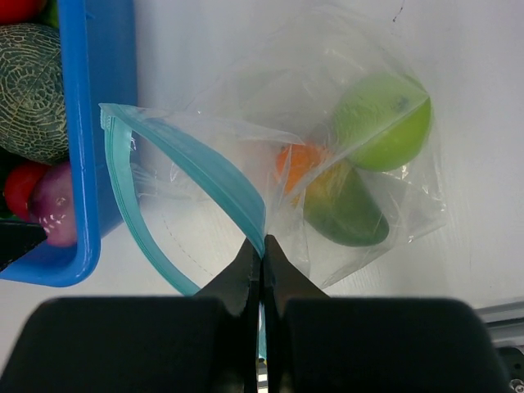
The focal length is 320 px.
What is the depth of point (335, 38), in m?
0.304
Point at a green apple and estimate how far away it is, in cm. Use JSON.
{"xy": [382, 116], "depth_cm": 28.3}
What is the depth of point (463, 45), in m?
0.288
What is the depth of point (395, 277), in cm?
33.8
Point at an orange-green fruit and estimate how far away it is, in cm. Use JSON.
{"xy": [341, 209], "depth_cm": 30.1}
